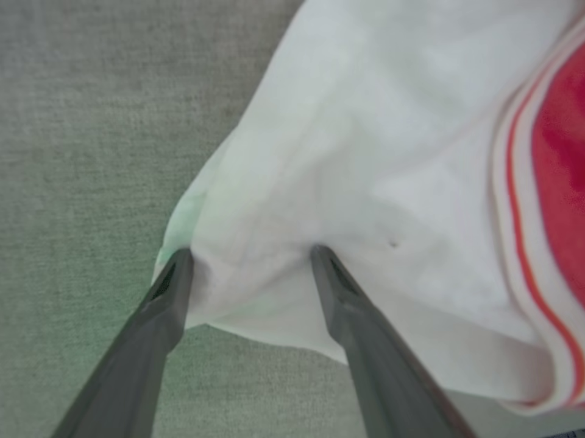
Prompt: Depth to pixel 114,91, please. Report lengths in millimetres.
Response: ~73 mm

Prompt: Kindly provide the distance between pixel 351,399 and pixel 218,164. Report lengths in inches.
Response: ~4.2 in

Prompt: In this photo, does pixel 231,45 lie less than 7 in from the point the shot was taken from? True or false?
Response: True

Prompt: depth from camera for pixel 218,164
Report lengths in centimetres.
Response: ~8.4 cm

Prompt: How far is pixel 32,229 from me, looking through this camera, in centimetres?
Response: ~8.0 cm

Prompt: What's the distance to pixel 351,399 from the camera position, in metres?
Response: ~0.123 m

